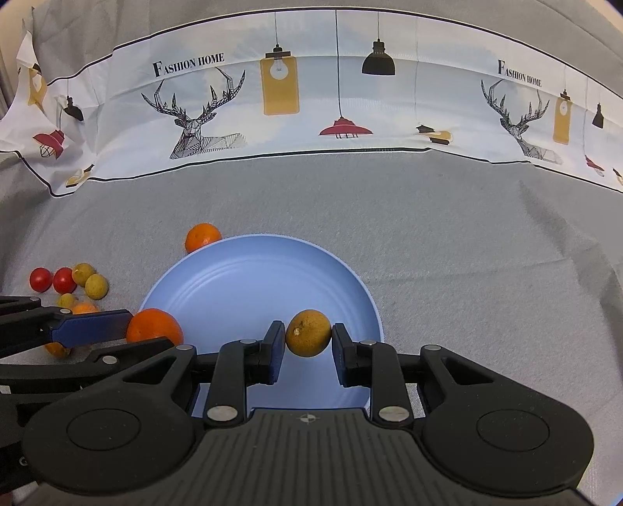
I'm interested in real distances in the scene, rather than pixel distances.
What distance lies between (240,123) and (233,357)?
445mm

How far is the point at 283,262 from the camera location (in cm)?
26.0

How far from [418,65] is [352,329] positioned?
1.481ft

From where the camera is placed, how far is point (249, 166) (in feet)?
1.202

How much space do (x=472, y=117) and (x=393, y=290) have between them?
424mm

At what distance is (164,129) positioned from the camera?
43.9cm

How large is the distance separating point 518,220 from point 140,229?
1.535ft

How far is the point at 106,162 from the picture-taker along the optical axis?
0.385 metres

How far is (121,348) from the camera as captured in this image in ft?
0.380

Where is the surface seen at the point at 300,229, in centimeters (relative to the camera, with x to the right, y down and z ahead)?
(-0.9, -3.2, 29.7)

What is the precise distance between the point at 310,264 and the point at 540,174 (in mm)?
423

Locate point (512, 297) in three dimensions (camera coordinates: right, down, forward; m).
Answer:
(0.204, 0.036, 0.239)

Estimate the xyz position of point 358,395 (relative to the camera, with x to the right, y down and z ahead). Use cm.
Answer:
(3.4, 9.4, 18.6)

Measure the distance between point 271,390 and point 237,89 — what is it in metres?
0.462

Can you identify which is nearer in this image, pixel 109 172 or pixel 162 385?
pixel 162 385

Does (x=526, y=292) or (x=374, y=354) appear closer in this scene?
(x=374, y=354)

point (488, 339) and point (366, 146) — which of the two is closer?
point (488, 339)

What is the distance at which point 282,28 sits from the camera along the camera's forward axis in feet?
1.172

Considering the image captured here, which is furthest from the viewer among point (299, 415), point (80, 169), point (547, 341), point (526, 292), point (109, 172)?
point (80, 169)

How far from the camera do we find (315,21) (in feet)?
1.150

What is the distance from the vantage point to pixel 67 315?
11.8 cm

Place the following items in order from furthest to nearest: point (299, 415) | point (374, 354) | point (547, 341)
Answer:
point (547, 341) > point (374, 354) > point (299, 415)

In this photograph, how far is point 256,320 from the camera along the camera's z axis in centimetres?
23.3
